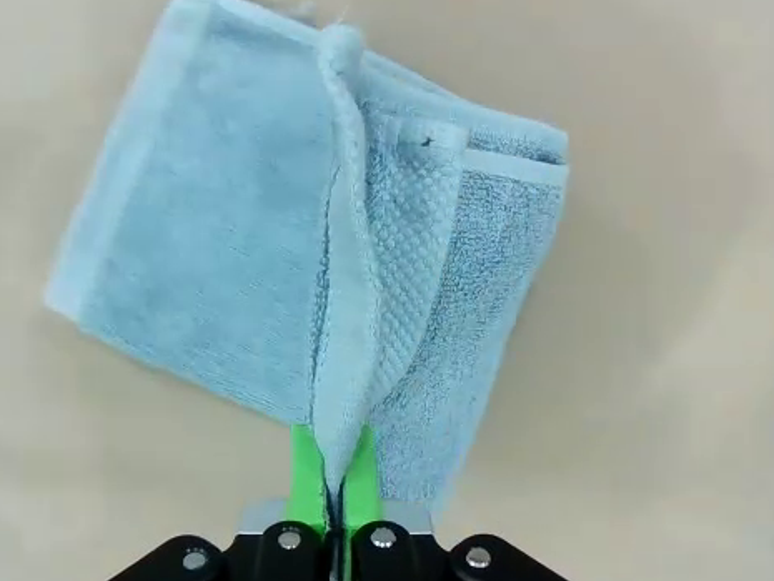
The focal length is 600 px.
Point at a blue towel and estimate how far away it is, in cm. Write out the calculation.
Pixel: (303, 150)
Edges: (238, 400), (392, 64)
Apparent size = √((392 - 238)² + (400 - 64)²) = 370 px
Real size ≈ 17.0 cm
Depth = focal length · real size / apparent size = 600 · 17.0 / 370 = 27.6 cm
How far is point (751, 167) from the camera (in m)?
0.251
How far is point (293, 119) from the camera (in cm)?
25.5
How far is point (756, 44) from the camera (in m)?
0.239
